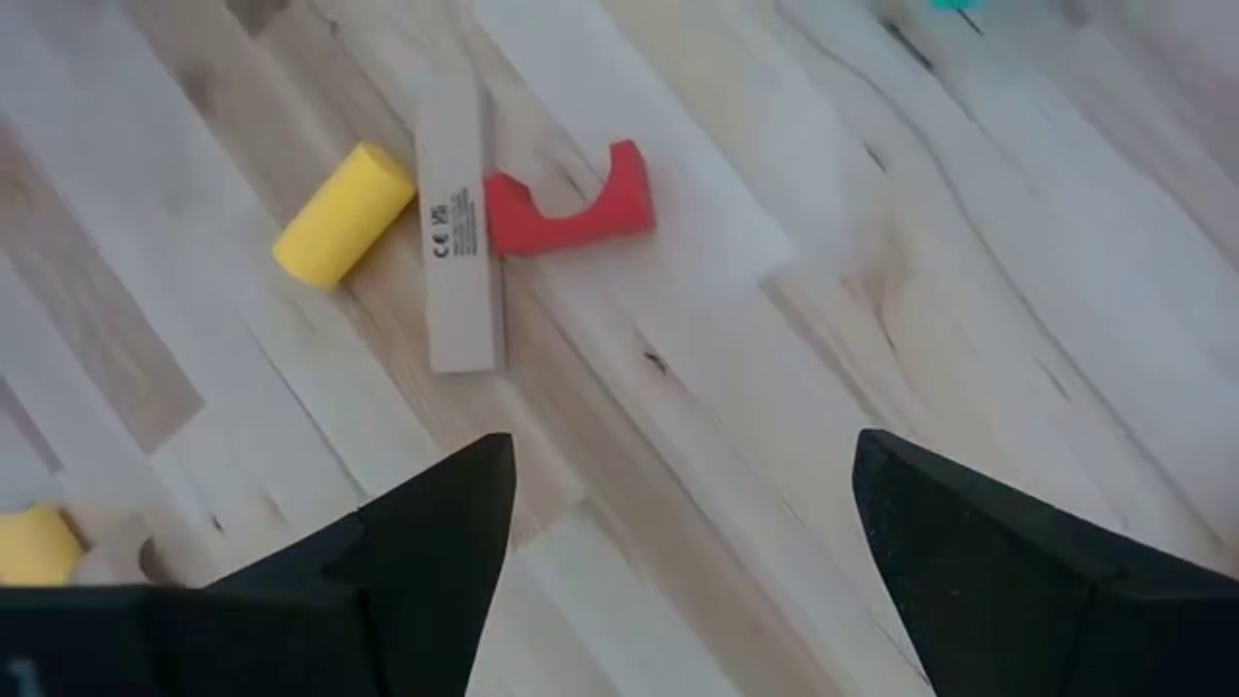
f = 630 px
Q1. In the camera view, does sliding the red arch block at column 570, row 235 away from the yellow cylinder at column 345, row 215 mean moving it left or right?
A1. right

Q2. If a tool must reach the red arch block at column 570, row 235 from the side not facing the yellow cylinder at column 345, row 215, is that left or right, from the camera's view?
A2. right

